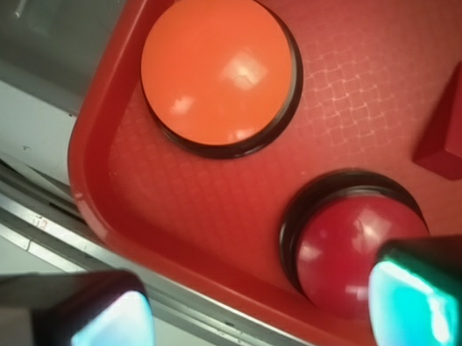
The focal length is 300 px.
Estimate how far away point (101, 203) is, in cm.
16.6
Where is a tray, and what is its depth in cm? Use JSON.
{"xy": [383, 32], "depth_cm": 16.2}
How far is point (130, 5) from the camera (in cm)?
14.3
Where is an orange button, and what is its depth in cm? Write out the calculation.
Location: (220, 66)
Edge pixels: (157, 21), (284, 126)
Size in the image = sqrt((284 - 157)^2 + (126 - 21)^2) = 165 px
Physical size: about 7.7 cm
Depth = focal length * physical size / size in the image = 300 * 7.7 / 165 = 14.0 cm
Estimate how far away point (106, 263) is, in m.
0.17
